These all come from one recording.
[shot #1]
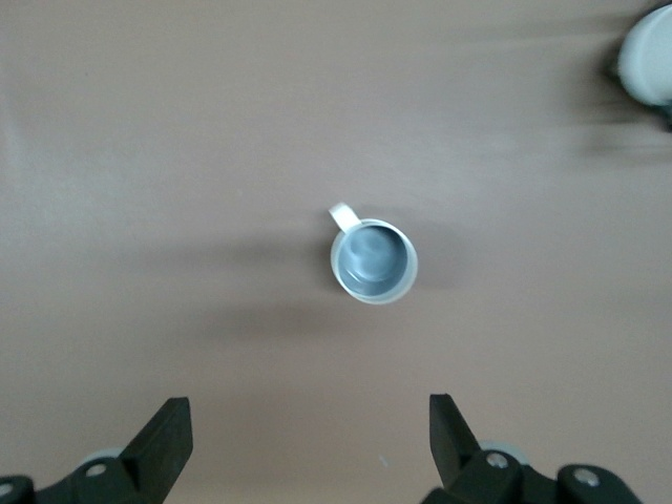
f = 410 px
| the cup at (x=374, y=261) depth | 49.6 cm |
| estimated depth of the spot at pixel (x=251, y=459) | 54.9 cm |
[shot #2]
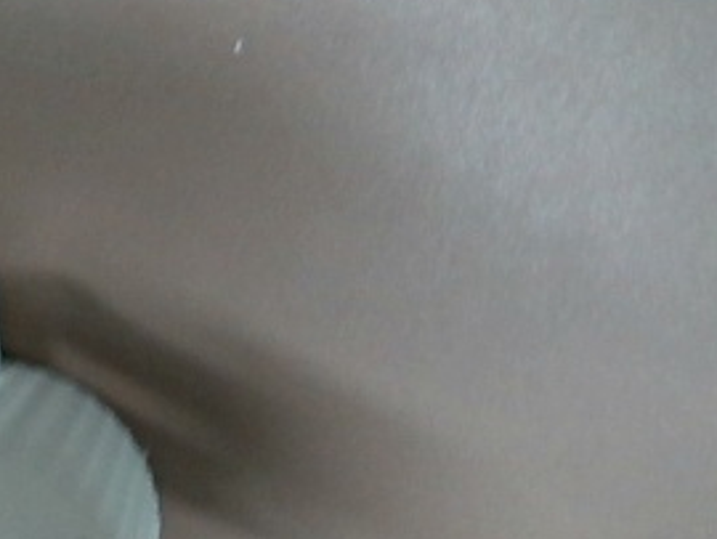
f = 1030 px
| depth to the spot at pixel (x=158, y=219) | 21.1 cm |
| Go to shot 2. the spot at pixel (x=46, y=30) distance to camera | 20.2 cm |
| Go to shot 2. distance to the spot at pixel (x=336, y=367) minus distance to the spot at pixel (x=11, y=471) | 5.8 cm |
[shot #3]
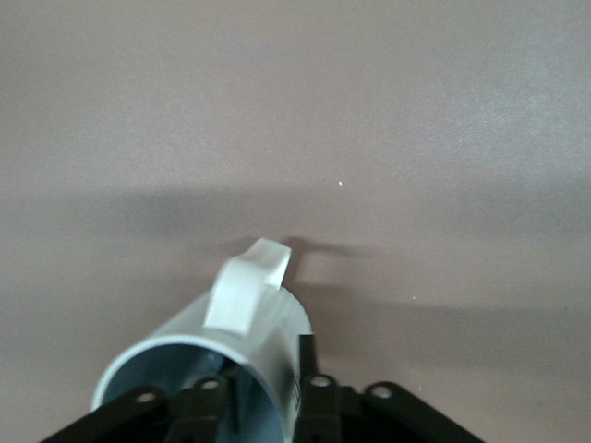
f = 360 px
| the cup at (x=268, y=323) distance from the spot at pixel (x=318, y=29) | 15.8 cm |
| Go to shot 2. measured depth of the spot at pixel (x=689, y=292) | 22.4 cm |
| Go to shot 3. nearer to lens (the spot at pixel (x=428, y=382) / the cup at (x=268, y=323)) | the cup at (x=268, y=323) |
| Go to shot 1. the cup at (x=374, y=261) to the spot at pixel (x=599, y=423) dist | 35.5 cm |
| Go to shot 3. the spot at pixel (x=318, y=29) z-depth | 19.7 cm |
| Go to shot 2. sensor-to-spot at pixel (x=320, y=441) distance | 22.3 cm |
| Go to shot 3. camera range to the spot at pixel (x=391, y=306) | 21.5 cm |
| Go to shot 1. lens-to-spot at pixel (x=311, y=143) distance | 49.3 cm |
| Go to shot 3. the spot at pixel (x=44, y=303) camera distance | 25.2 cm |
